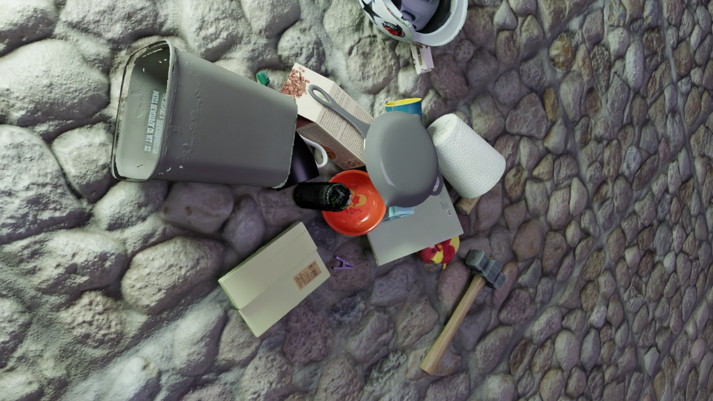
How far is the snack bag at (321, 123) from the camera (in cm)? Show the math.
Opposite edges: (280, 89), (364, 160)
Actual size ≈ 20.7 cm
Size in the image = √((364 - 280)² + (160 - 89)²) = 110 px
Focal length ≈ 510 px
Distance from the camera = focal length · actual size / size in the image = 510 · 20.7 / 110 = 96.0 cm
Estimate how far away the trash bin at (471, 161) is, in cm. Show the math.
Opposite edges: (430, 124), (493, 187)
Actual size ≈ 20.0 cm
Size in the image = √((493 - 430)² + (187 - 124)²) = 89 px
Distance from the camera = focal length · actual size / size in the image = 510 · 20.0 / 89 = 114.6 cm
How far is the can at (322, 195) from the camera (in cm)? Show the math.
Opposite edges: (292, 196), (351, 196)
Actual size ≈ 10.8 cm
Size in the image = 351 - 292 = 59 px
Distance from the camera = focal length · actual size / size in the image = 510 · 10.8 / 59 = 93.4 cm
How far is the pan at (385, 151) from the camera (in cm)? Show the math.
Opposite edges: (315, 84), (398, 206)
Actual size ≈ 28.1 cm
Size in the image = √((398 - 315)² + (206 - 84)²) = 148 px
Distance from the camera = focal length · actual size / size in the image = 510 · 28.1 / 148 = 96.8 cm
